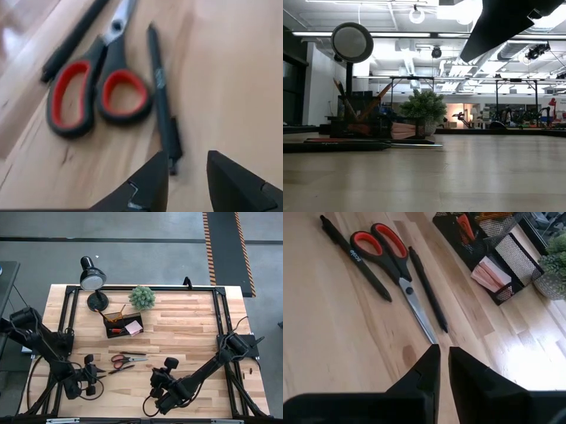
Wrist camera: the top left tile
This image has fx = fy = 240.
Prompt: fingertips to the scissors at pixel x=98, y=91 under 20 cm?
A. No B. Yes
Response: B

